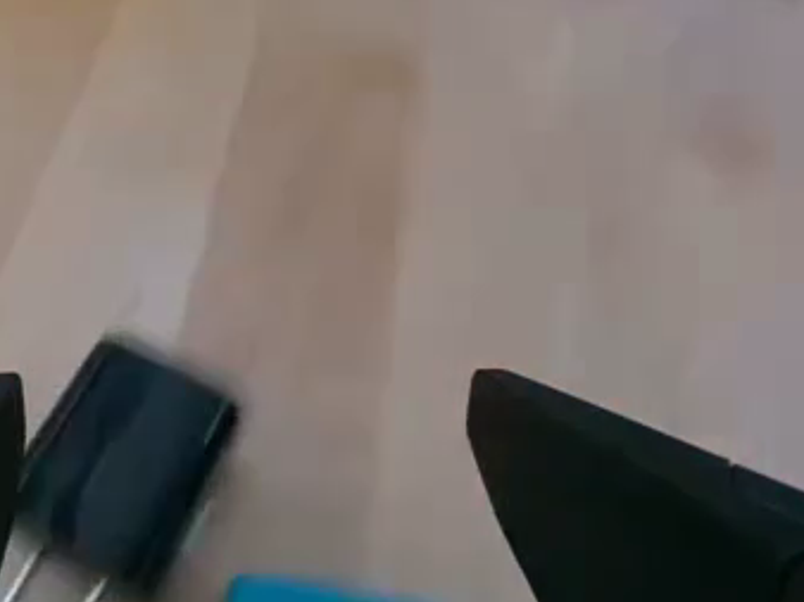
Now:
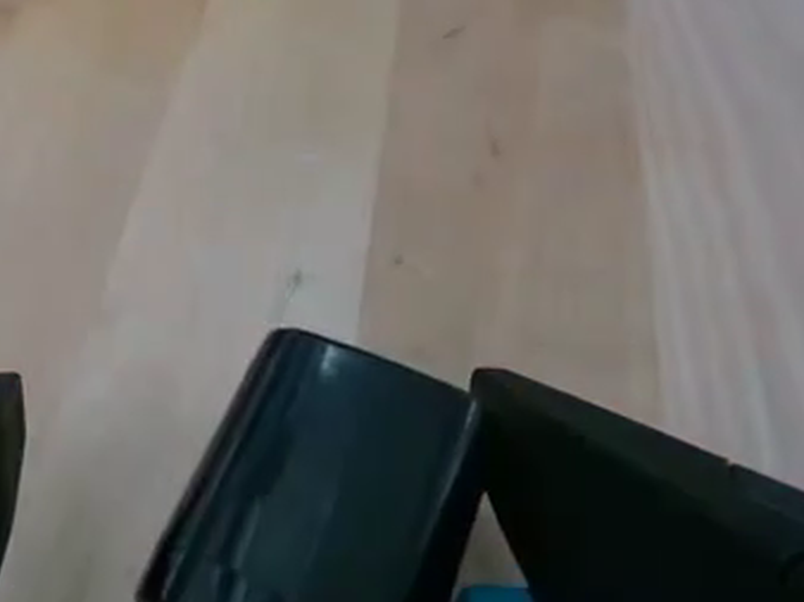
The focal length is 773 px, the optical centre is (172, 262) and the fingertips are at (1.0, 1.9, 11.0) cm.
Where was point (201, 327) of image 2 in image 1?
[58, 334]
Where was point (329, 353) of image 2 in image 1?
[134, 366]
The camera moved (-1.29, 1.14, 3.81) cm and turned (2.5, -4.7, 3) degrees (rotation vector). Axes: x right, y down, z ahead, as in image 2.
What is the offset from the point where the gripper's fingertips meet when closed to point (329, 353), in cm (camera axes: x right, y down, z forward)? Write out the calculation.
Same point in image 1: (134, 366)
Lens distortion: small
Without the rotation = (134, 366) rotated by (-2.5, 4.7, -3) degrees = (204, 401)
Disparity in x = 204 - 329 = -125 px
Pixels from centre = 204 - 172 = 32 px
Depth = (focal length · move right - pixels from centre · move ahead) / disparity = (773 · (-1.29) - 32 · 3.81) / (-125) = (-997.17 - 121.92) / (-125) = -1119.09 / (-125) = 9.0 cm
Right of the camera = (x - centre x) · depth / focal length = (329 - 172) · 9.0 / 773 = 1.8 cm
Down from the camera = (y - centre y) · depth / focal length = (353 - 262) · 9.0 / 773 = 1.1 cm
From the fingertips = (right, down, depth) - fingertips = (1.8, 1.1, 9.0) - (1.0, 1.9, 11.0) = (0.8, -0.8, -2.0) cm
Is that point where the fingertips would close? maybe
